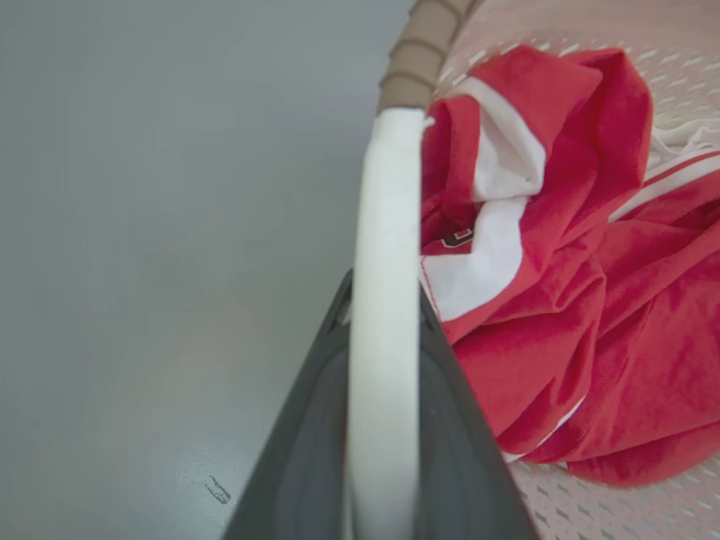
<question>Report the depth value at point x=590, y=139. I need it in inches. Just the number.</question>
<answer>5.5</answer>
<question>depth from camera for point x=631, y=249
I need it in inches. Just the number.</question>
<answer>7.5</answer>
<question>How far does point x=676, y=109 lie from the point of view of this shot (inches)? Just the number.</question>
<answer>6.7</answer>
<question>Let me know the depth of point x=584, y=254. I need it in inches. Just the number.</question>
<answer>5.9</answer>
